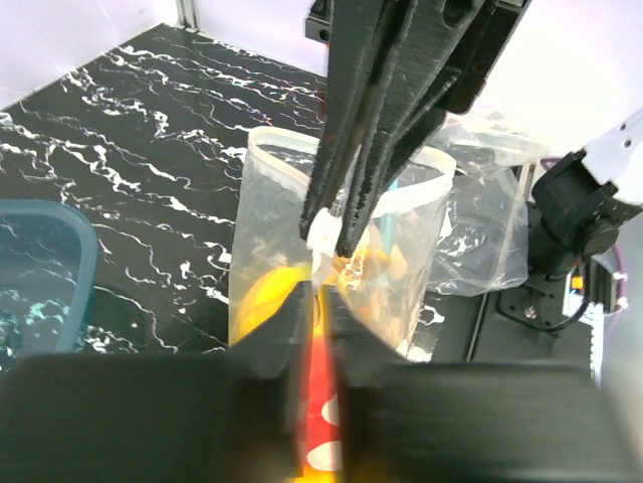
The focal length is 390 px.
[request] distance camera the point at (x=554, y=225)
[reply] ~40.5 cm
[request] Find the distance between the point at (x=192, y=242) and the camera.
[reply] ~47.1 cm
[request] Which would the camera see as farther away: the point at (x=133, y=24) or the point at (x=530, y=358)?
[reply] The point at (x=133, y=24)
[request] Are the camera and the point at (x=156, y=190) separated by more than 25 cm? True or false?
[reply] True
